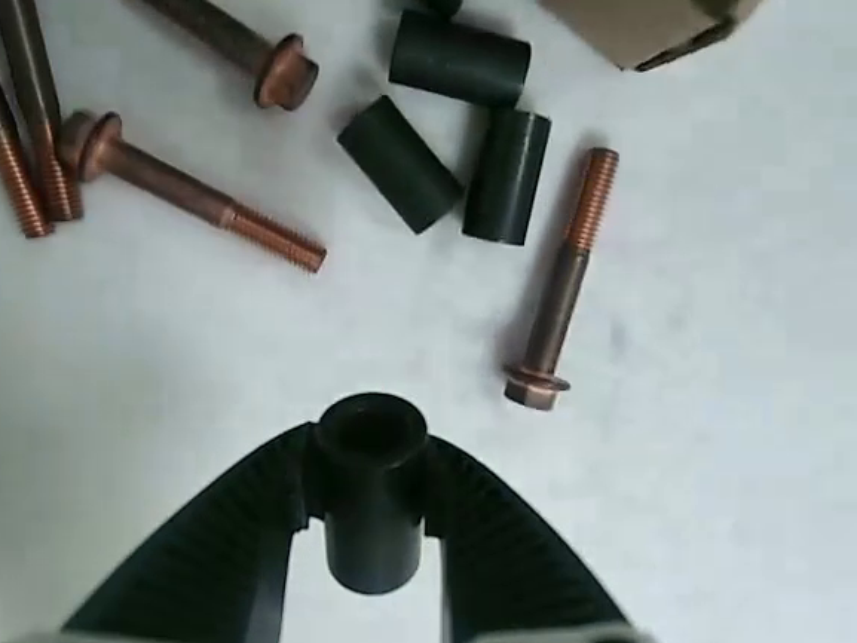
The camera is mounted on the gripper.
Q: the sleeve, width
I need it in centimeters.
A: 1.7 cm
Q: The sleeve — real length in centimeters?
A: 4.0 cm
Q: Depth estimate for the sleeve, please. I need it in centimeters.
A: 12.2 cm
